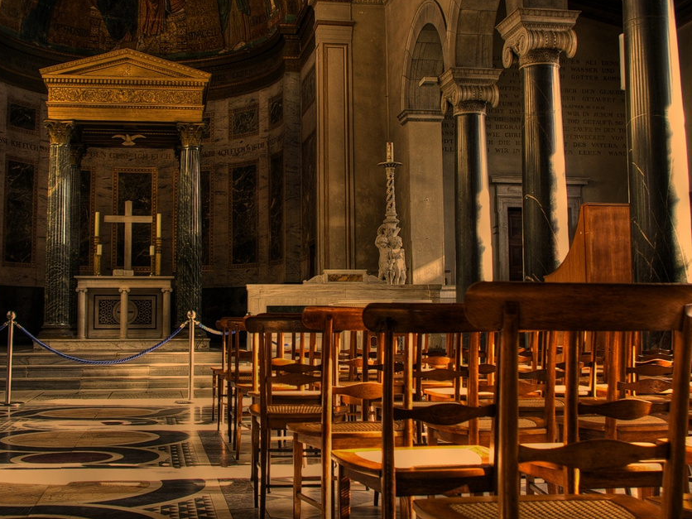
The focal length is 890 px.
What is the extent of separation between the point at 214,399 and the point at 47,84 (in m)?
7.51

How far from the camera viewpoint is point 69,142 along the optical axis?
46.9ft

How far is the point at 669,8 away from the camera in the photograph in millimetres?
6872

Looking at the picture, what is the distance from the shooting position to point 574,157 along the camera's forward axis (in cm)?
1595

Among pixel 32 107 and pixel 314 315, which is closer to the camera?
pixel 314 315

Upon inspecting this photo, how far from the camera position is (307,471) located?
5.54 metres

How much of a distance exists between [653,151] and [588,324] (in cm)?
542

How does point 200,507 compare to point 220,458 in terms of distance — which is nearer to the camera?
point 200,507

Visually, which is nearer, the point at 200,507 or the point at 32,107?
the point at 200,507

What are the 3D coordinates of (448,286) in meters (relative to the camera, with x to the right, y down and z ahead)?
(1.38, 0.36, 12.21)

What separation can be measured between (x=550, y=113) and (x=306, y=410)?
5762 mm

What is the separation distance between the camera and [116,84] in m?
14.2

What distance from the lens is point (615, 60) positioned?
16.1 m

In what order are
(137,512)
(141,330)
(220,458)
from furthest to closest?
(141,330) → (220,458) → (137,512)

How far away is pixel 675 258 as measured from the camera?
6.71 m

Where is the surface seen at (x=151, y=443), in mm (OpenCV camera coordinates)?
(-1367, 1281, 6296)

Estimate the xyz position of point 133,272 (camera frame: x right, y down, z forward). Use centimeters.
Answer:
(-379, 23, 1585)

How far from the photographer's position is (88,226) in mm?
18547

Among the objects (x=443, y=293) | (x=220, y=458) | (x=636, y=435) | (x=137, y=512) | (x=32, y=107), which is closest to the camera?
(x=636, y=435)

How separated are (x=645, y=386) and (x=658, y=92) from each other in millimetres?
3411

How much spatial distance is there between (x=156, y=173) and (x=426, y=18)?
28.1ft

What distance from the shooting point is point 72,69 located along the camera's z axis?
14.1 metres

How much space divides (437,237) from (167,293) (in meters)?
4.62
